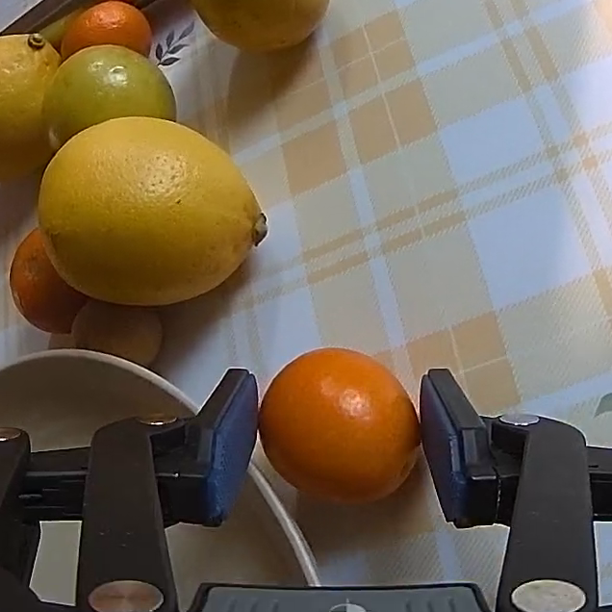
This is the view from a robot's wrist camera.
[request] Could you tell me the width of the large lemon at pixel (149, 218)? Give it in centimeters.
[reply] 5.7 centimeters
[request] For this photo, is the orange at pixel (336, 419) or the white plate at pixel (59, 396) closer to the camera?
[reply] The orange
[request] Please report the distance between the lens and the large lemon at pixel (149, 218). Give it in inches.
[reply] 7.1 inches
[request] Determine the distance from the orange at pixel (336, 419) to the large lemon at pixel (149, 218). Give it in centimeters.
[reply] 7.7 centimeters
